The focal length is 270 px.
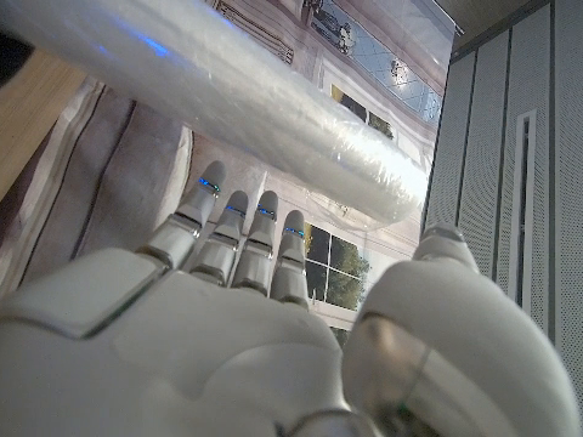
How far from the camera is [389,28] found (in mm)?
845

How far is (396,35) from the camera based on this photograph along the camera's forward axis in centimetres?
86.0

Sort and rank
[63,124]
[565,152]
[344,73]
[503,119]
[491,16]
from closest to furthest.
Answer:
[63,124]
[344,73]
[565,152]
[503,119]
[491,16]

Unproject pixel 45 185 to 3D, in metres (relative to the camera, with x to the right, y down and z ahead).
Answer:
(-0.367, -0.046, 0.399)

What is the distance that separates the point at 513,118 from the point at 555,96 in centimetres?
17.4

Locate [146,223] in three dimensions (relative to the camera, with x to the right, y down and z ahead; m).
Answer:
(-0.239, 0.009, 0.441)

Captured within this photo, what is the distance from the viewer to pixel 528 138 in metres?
1.380

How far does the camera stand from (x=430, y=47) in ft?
3.091

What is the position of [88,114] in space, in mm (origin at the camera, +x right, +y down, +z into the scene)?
(-327, -154, 432)

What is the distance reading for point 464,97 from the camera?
1838 mm

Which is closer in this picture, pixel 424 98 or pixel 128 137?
pixel 128 137

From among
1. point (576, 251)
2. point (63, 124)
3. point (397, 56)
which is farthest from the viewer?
point (576, 251)

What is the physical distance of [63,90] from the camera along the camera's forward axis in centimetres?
39.0

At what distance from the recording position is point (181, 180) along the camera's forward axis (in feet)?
1.538

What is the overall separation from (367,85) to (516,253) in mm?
1028

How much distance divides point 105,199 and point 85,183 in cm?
3.4

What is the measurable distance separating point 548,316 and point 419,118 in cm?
87.5

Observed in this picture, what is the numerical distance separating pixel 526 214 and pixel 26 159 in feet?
5.526

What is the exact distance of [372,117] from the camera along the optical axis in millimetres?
753

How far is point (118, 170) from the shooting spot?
0.434m

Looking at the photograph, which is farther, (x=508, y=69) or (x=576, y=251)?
(x=508, y=69)

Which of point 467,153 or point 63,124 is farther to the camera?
point 467,153

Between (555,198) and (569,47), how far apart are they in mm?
814
